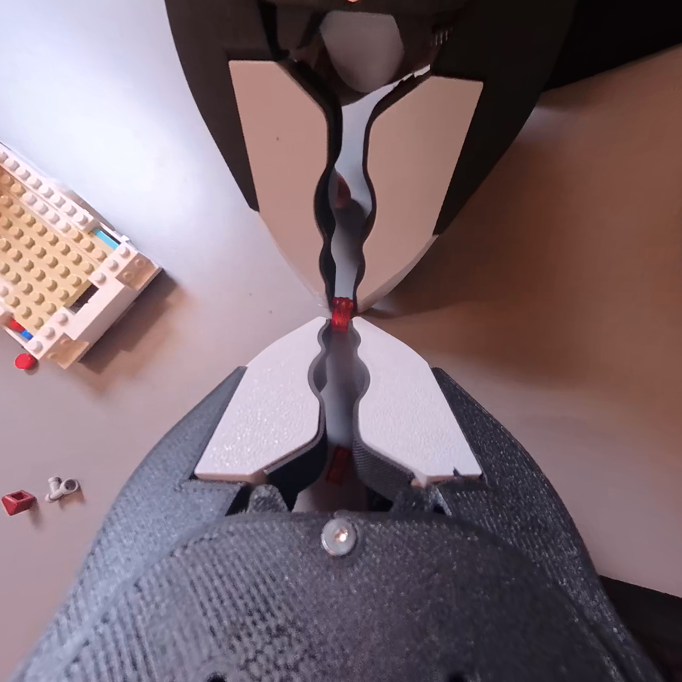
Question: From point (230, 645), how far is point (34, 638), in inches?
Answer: Approximately 6.9 inches.

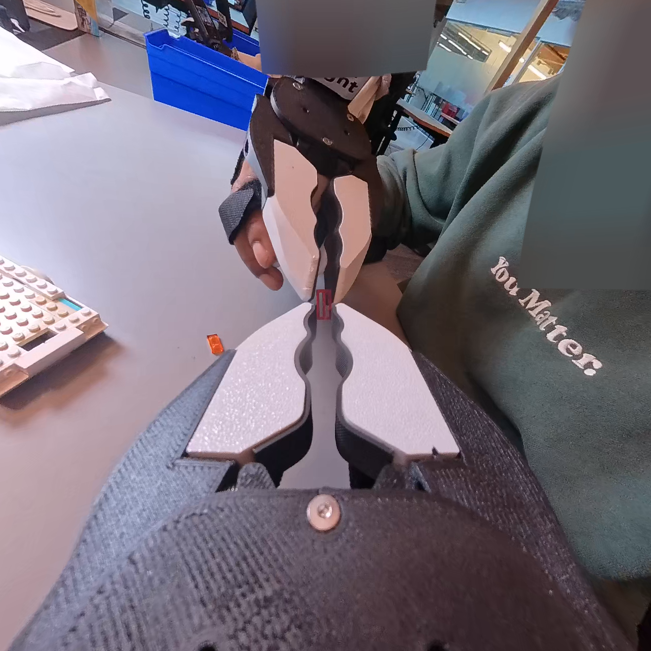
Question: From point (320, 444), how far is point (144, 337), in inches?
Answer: Approximately 6.0 inches.

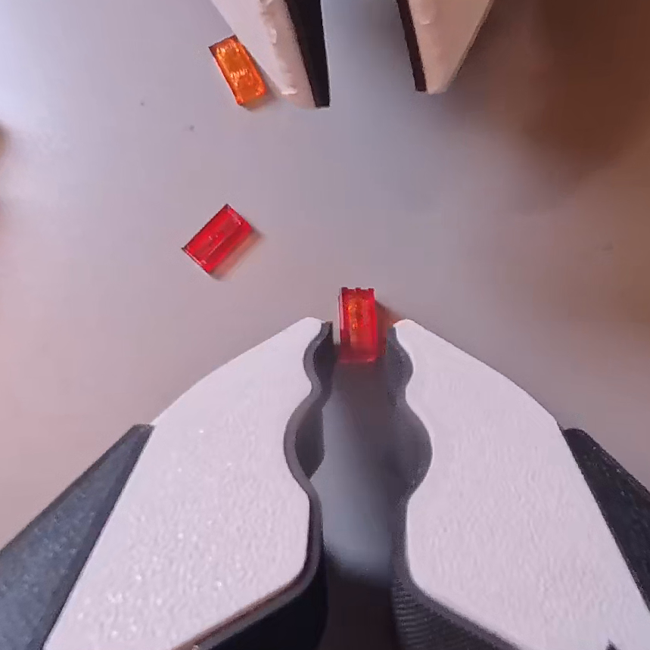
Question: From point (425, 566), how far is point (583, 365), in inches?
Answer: Approximately 3.5 inches.

